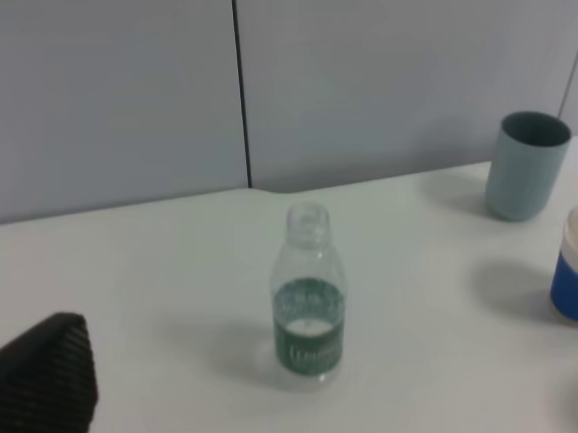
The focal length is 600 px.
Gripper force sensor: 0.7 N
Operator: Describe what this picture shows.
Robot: A clear bottle with a green band stands on a white surface in front of a grey panel, with a grey-green cup and part of a white and blue object to the right and a dark shape at the lower left edge.
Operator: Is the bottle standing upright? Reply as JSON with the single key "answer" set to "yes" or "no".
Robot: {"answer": "yes"}
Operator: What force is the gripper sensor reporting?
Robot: The gripper force sensor reads 0.7 N.
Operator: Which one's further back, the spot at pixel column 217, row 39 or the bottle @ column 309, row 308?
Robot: spot at pixel column 217, row 39
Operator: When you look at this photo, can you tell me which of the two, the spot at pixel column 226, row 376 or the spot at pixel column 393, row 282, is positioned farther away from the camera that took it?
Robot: spot at pixel column 393, row 282
